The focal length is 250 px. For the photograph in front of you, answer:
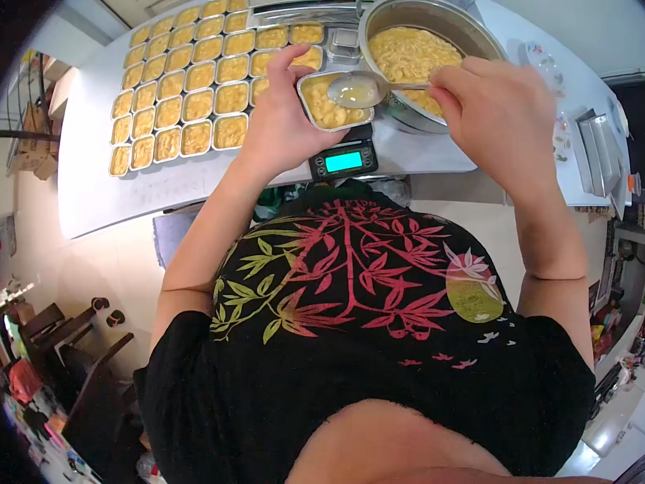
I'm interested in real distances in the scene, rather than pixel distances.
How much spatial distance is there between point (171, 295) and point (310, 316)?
7.49 inches

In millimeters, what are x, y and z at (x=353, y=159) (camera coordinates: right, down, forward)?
(57, -157, 451)

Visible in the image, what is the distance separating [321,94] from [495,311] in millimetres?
271

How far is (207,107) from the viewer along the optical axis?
16.48 inches

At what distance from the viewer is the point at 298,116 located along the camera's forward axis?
0.207m

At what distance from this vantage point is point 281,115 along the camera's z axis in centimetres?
19.9

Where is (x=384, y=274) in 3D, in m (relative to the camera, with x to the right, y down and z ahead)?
(0.046, 0.025, 0.183)

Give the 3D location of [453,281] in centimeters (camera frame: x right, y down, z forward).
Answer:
(10.2, 3.1, 17.3)

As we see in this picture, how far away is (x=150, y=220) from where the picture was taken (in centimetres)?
115.1

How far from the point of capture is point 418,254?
0.616ft

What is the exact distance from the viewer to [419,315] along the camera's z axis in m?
0.160

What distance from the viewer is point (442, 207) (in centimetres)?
114.9

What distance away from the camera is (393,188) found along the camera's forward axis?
0.989 metres

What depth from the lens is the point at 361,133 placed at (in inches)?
17.25
